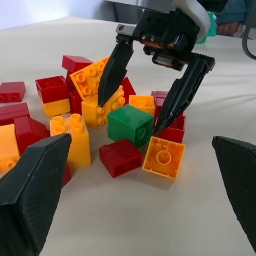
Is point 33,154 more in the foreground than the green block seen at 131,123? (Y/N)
Y
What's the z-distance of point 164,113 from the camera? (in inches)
~7.4 in
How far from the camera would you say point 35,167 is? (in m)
~0.066 m
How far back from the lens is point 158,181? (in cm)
~19.2 cm
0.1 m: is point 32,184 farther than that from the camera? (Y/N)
N
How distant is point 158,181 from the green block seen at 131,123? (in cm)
~6.0 cm
